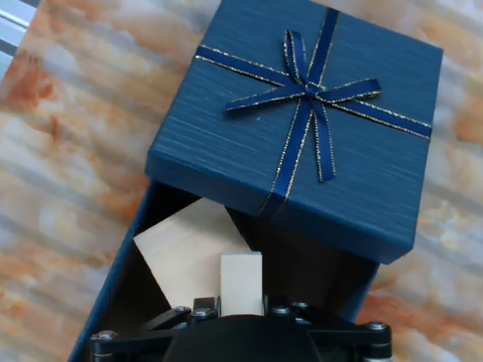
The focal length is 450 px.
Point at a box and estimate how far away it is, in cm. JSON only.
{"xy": [221, 157], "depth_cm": 24.9}
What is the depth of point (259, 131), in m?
0.259
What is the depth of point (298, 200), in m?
0.246
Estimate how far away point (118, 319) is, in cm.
34.0
